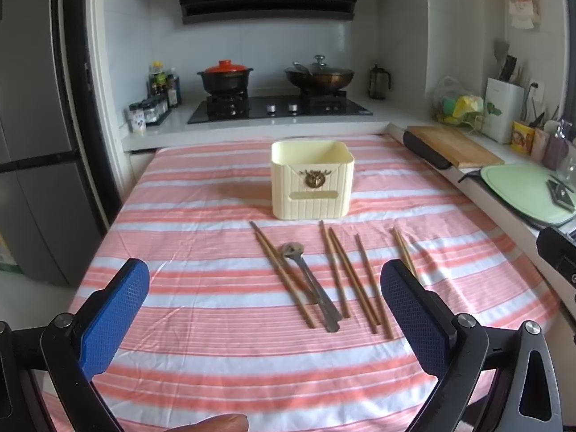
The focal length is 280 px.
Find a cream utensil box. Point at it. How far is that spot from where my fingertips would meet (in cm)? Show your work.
Where the fingertips would meet: at (263, 254), depth ≈ 13.1 cm
Cream utensil box: at (311, 174), depth ≈ 50.5 cm
Ahead = object depth - fingertip depth = 50.5 - 13.1 = 37.4 cm
Right of the fingertips ≈ 8.9 cm
Down from the fingertips ≈ -5.0 cm
Straight-line distance = √(ahead² + right² + down²) = √(37.4² + 8.9² + (-5.0)²) = 38.8 cm
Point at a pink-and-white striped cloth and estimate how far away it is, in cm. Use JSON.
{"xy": [217, 339], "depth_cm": 32.1}
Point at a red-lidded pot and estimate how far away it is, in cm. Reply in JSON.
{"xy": [227, 77], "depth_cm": 108.5}
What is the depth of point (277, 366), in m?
0.283
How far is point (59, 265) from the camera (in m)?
1.115
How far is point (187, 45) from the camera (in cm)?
129.1
